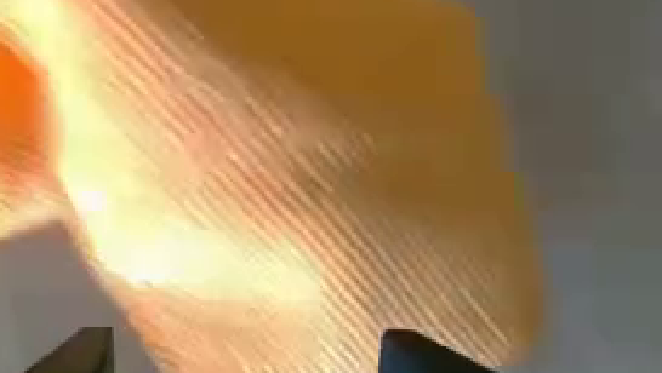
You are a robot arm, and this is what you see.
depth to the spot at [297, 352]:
163mm.
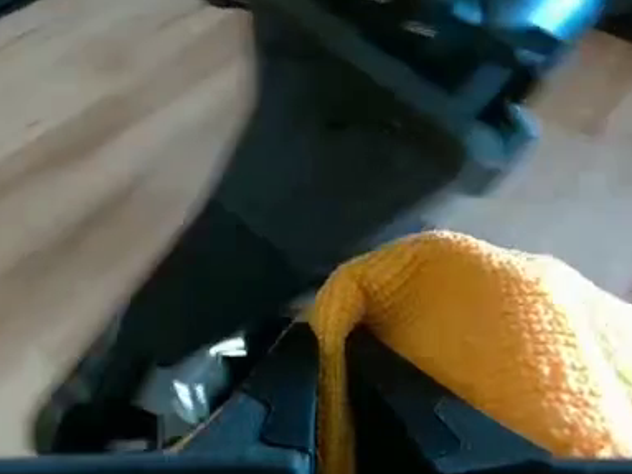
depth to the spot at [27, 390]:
169mm.
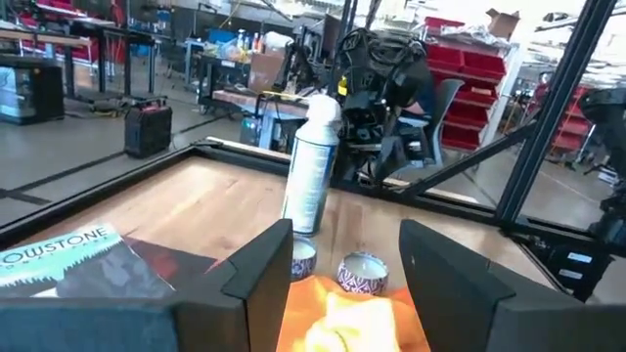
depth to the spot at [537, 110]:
630mm.
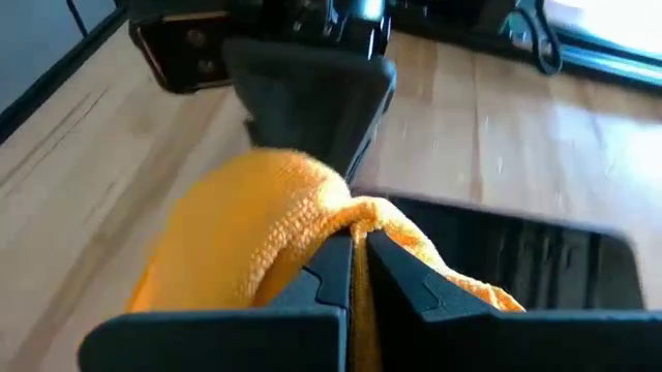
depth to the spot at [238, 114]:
270mm.
